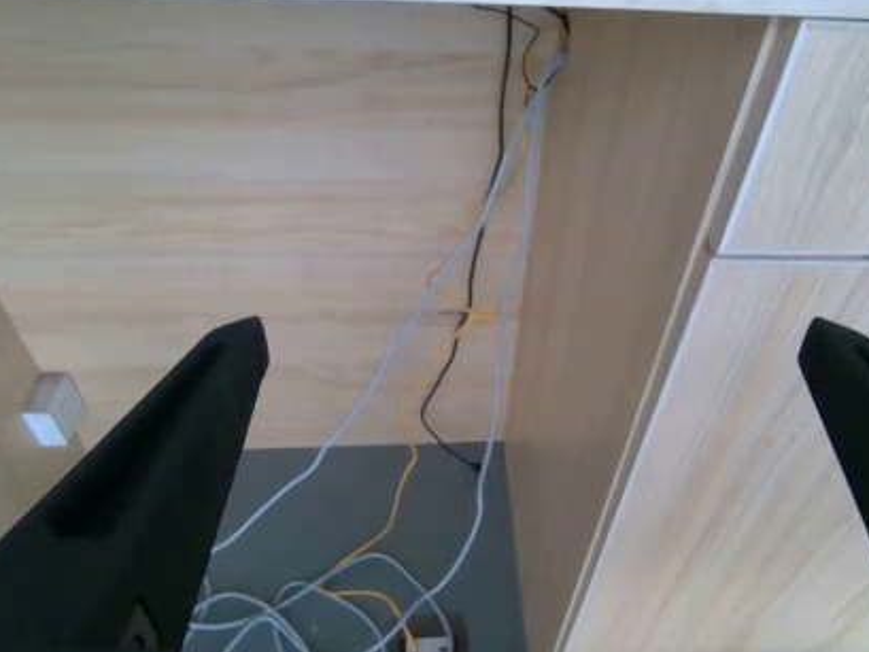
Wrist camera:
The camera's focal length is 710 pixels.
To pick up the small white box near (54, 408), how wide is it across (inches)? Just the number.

3.1

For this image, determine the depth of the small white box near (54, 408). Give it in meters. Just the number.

1.035

